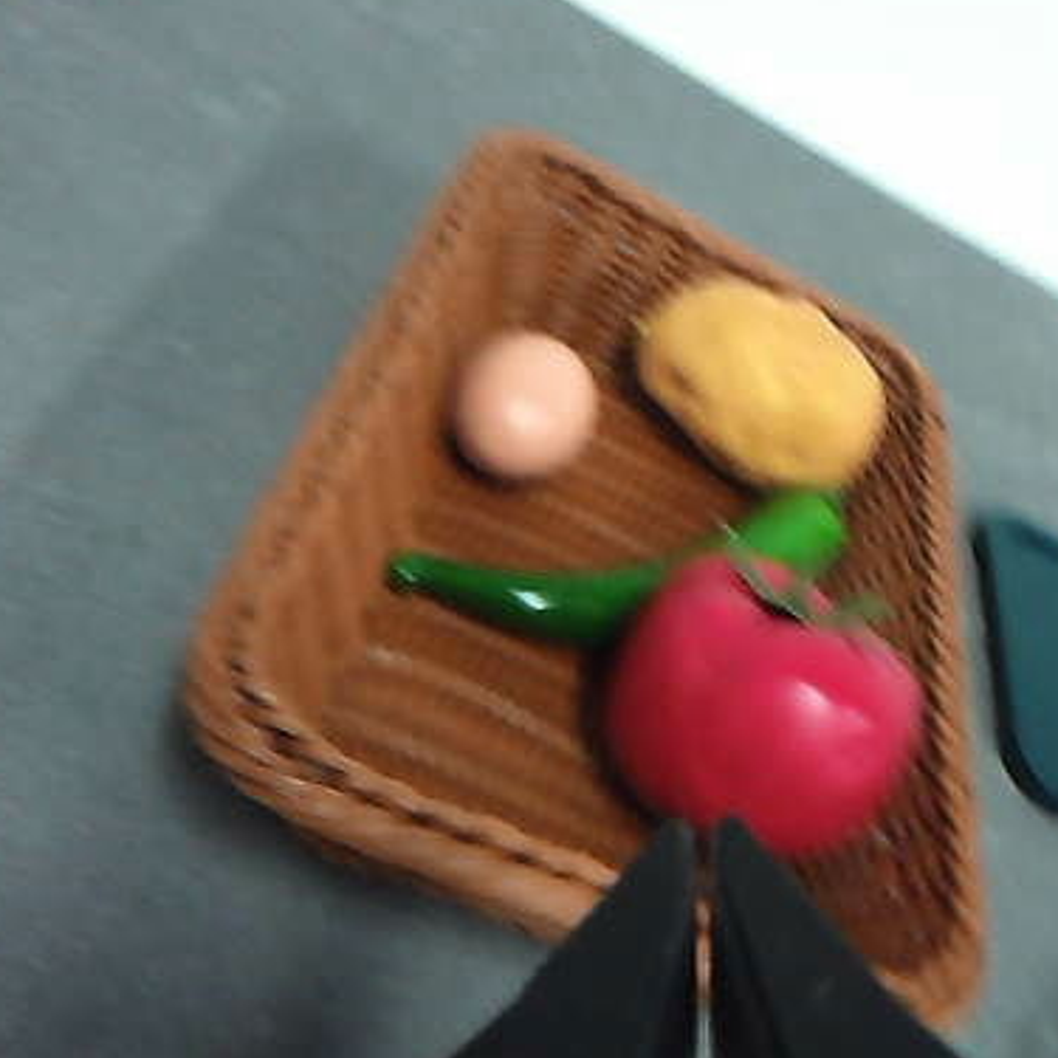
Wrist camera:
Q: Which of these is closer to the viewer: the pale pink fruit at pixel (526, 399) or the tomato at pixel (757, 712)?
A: the tomato
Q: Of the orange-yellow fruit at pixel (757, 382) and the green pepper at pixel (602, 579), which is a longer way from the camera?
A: the orange-yellow fruit
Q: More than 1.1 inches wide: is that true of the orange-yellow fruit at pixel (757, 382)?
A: yes
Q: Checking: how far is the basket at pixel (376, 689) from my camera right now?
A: 13 inches
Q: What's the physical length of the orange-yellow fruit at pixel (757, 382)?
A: 4 inches
